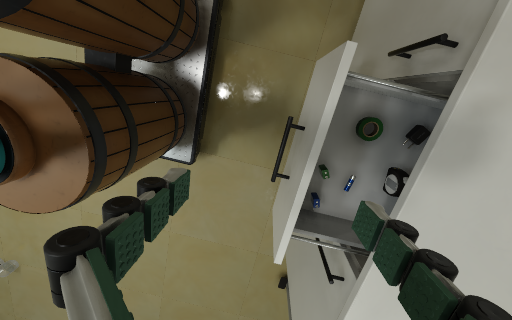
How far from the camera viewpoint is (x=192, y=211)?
1.352 meters

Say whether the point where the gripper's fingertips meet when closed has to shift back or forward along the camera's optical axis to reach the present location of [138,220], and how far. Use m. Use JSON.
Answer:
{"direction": "back", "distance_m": 0.058}

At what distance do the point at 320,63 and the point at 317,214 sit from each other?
0.421 m

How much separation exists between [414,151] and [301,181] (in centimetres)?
39.0

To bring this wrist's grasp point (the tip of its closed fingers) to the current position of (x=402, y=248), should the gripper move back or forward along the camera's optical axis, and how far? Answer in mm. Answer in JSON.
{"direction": "back", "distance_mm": 47}

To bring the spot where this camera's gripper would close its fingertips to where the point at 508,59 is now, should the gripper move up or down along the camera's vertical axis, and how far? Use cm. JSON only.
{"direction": "up", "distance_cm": 17.3}

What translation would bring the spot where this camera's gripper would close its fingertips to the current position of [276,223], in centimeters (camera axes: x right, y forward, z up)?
(4.3, 41.1, -14.1)

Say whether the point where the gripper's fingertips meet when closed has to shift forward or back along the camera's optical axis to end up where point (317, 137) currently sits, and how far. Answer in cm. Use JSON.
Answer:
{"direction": "forward", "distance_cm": 23.6}

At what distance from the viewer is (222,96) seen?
3.685 feet

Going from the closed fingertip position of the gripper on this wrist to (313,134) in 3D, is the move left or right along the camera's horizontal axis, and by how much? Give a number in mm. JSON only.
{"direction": "right", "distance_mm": 98}

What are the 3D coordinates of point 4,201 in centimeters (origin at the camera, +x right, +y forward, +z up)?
(-61.2, 51.4, -10.1)

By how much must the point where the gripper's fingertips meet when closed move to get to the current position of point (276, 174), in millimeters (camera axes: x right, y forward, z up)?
(40, 382, -9)

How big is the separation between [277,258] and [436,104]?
499mm

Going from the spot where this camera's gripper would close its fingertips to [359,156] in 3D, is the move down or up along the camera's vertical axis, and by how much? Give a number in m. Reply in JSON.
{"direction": "up", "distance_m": 0.037}

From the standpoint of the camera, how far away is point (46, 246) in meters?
0.067

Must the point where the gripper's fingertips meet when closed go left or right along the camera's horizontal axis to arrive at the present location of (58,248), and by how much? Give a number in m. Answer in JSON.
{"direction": "left", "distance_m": 0.074}

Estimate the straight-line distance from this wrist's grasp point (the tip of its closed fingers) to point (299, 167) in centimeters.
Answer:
31.4

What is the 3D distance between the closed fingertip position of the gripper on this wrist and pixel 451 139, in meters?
0.373

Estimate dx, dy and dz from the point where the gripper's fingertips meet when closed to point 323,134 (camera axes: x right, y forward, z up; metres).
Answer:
(0.110, 0.234, 0.073)

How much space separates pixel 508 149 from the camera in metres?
0.346
